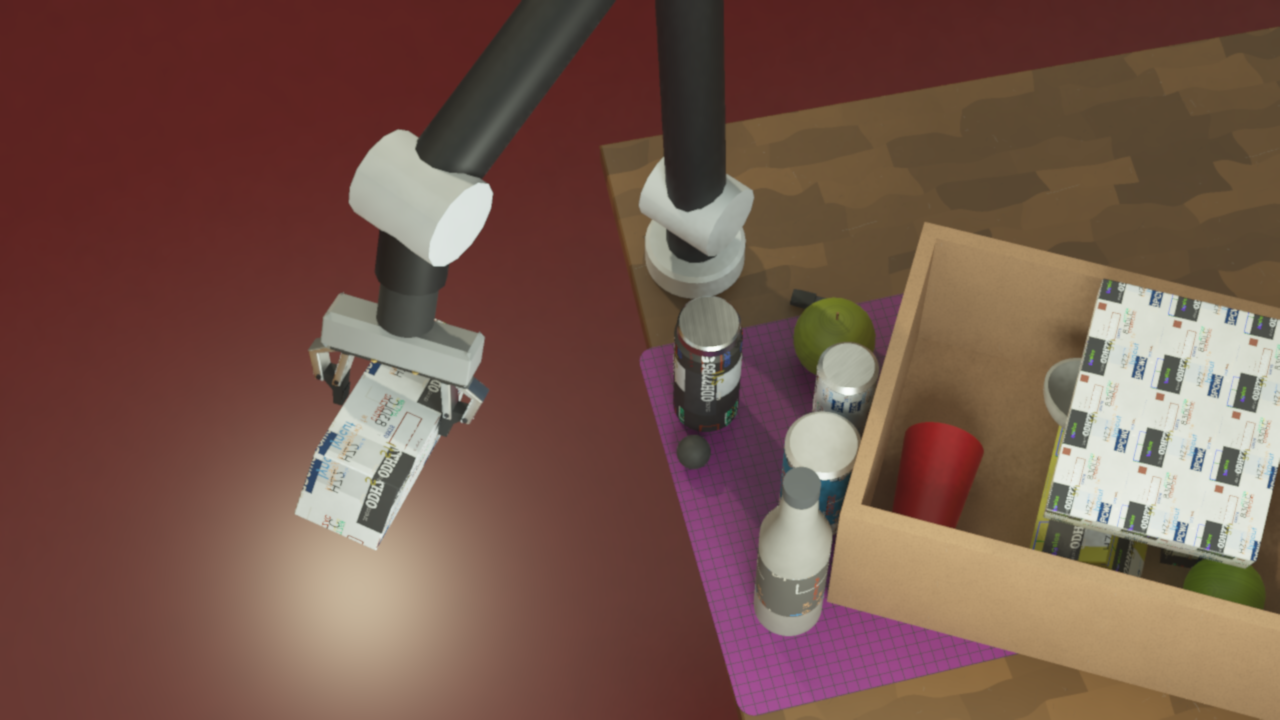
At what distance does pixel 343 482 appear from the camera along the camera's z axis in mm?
1777

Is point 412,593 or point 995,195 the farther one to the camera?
point 412,593

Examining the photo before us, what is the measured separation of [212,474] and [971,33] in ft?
3.97

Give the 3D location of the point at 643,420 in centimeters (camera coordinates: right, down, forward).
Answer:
(0.4, 7.6, 295.6)

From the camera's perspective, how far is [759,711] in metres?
2.01

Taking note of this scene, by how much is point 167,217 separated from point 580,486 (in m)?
0.69

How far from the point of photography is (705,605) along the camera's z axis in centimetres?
282.7

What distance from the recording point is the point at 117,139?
10.437ft

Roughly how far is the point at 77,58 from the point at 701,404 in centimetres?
149.5

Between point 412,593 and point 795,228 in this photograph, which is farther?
point 412,593

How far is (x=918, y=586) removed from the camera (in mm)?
1985

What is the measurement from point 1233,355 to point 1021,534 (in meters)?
0.27

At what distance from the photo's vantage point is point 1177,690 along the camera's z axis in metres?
2.01

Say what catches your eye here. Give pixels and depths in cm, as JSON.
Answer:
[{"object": "jar", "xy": [707, 364], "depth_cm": 203.7}]

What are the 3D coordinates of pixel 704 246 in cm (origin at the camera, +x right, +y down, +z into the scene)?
(5.9, -10.3, 213.5)

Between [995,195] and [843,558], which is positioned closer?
[843,558]

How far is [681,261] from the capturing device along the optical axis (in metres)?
2.20

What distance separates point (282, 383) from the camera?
9.798 ft
